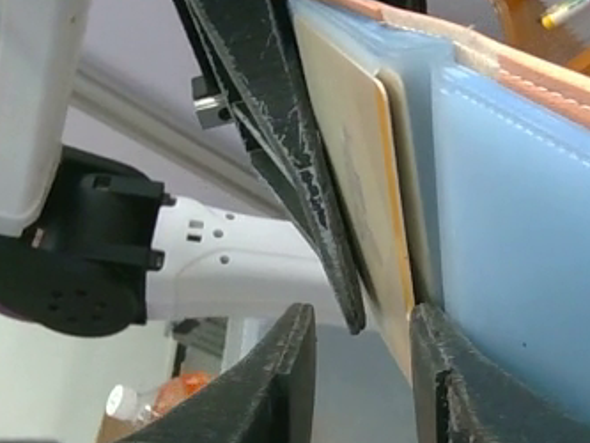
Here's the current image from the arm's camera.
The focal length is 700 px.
Q: How far does the hand need to go straight ahead to be even with the tan credit card located at (346,94)? Use inches. Use a full sentence.
A: Along the gripper's pointing direction, the tan credit card located at (346,94) lies ahead of the fingertips by 1.3 inches.
Q: Is the arm lined up on the tan credit card located at (346,94), give or take 0.6 inches? Yes or no?
A: no
